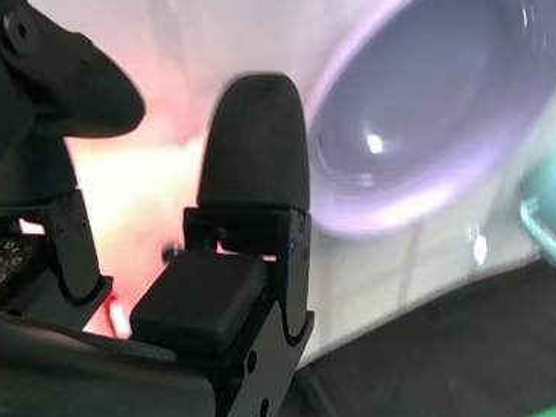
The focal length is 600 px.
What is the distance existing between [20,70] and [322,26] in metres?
0.242

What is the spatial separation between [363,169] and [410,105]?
0.160 feet

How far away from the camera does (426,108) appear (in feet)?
1.288

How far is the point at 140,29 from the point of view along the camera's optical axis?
256 millimetres

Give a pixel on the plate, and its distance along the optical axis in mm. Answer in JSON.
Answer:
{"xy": [453, 88], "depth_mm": 392}

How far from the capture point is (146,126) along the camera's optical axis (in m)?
0.289

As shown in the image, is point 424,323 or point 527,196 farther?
point 424,323

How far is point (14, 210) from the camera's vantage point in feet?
0.404

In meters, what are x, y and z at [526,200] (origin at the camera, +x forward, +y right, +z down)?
(0.528, 0.211, -0.006)

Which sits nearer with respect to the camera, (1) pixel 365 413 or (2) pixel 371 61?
(2) pixel 371 61

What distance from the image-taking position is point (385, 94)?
36.5cm

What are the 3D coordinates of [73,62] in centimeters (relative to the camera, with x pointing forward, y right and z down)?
(9.8, -3.4, -2.4)

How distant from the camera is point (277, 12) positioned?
0.946 feet

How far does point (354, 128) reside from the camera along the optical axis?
0.369 meters

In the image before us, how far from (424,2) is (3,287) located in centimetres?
27.9

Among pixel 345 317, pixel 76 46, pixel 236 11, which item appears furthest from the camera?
pixel 345 317

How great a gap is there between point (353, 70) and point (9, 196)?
9.65 inches

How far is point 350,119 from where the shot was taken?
36.1 cm
